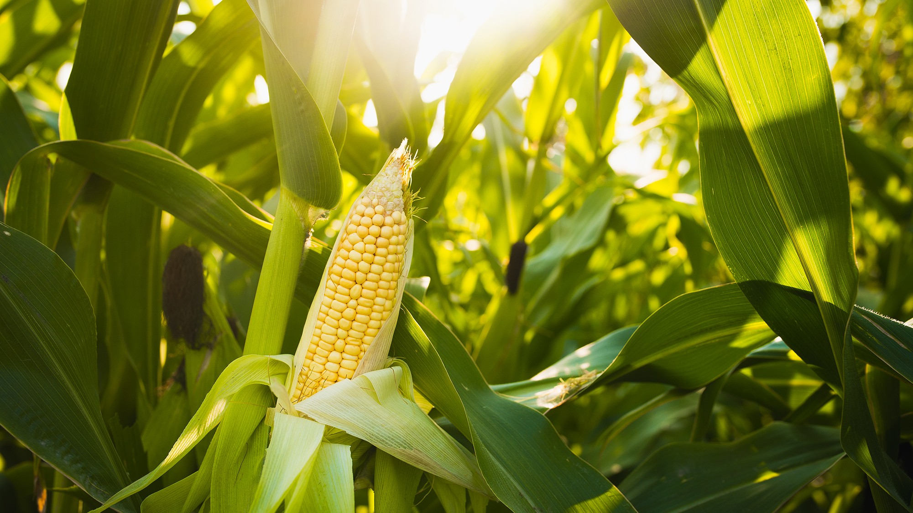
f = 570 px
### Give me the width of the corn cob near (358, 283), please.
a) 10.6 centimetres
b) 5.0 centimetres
b)

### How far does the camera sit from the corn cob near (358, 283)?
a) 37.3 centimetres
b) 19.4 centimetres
a)

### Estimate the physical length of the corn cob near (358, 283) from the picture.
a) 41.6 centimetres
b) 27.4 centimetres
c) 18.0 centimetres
c)

